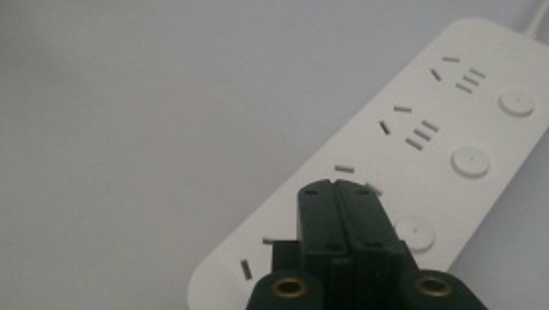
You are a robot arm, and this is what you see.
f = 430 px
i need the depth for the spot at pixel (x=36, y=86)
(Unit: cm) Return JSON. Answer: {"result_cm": 25.1}
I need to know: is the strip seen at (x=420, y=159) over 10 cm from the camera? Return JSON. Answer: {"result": true}
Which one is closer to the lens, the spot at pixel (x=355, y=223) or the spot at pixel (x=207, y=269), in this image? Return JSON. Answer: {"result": "spot at pixel (x=355, y=223)"}
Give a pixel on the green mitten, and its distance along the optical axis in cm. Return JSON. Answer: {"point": null, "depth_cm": null}
